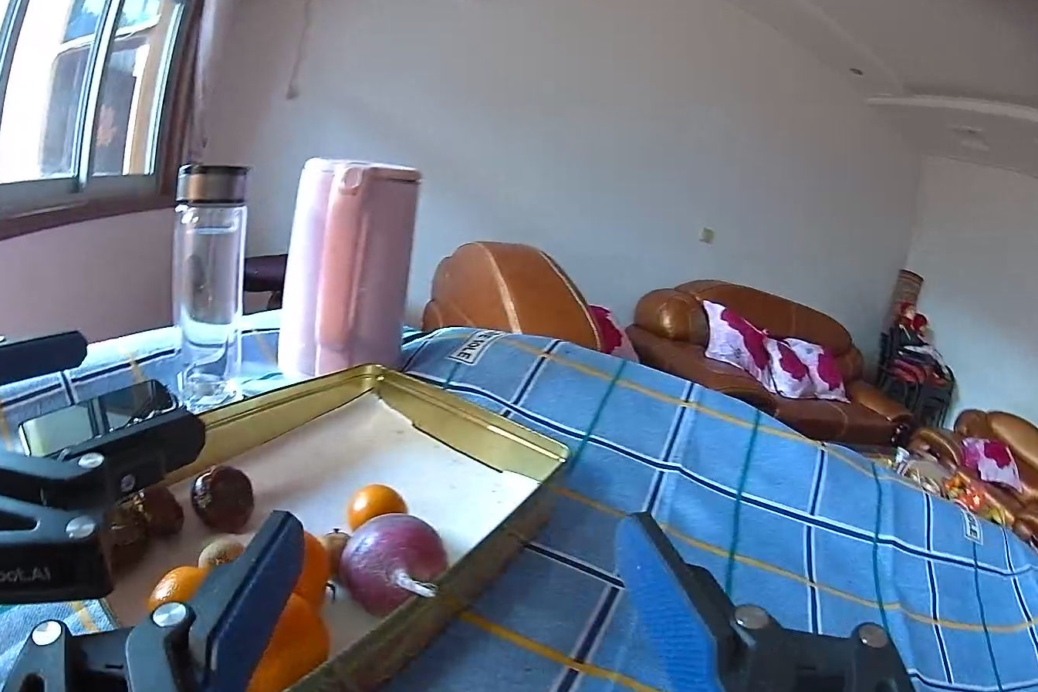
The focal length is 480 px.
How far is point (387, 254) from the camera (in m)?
0.438
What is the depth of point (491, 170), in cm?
231.1
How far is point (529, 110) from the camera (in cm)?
218.8
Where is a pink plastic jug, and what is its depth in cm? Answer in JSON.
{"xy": [351, 240], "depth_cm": 36.1}
